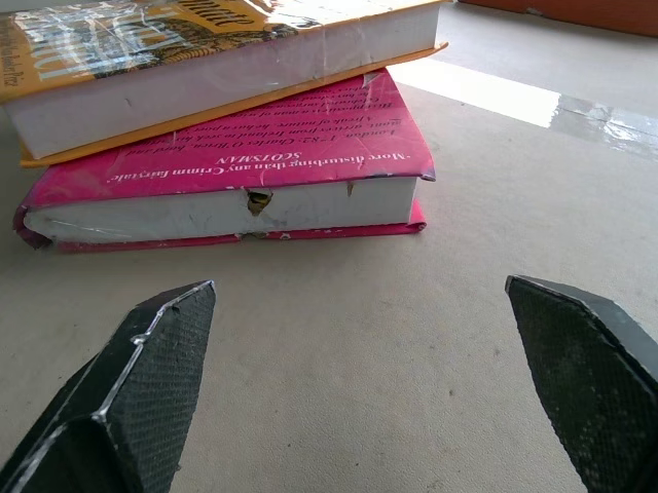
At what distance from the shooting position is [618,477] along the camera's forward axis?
0.207 ft

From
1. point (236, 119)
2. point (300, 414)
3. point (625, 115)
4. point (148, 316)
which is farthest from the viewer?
point (625, 115)

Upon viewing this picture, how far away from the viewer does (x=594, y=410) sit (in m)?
0.068

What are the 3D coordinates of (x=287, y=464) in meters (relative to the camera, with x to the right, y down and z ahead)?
(-0.010, 0.059, 0.109)

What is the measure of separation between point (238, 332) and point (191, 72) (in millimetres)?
119

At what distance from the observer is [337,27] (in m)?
0.205

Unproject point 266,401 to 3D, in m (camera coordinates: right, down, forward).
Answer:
(-0.017, 0.046, 0.122)

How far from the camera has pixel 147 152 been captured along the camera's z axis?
0.585ft

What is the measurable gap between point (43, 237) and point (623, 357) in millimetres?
200

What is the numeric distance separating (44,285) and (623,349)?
182 mm

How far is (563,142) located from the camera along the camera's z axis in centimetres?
23.3

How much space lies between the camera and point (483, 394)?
122 mm

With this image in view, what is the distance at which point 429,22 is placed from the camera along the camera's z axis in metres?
0.234

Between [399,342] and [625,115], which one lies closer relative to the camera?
[399,342]

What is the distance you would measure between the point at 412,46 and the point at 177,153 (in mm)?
152

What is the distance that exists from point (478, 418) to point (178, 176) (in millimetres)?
139

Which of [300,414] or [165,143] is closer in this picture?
[300,414]

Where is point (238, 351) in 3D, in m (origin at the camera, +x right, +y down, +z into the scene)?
(-0.028, 0.035, 0.134)

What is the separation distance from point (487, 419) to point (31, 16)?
0.314 metres

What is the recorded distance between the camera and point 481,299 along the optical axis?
149 millimetres

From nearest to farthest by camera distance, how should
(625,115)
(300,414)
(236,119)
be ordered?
(300,414)
(236,119)
(625,115)

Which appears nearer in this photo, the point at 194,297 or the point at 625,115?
the point at 194,297

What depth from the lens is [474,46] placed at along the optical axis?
34.7 cm
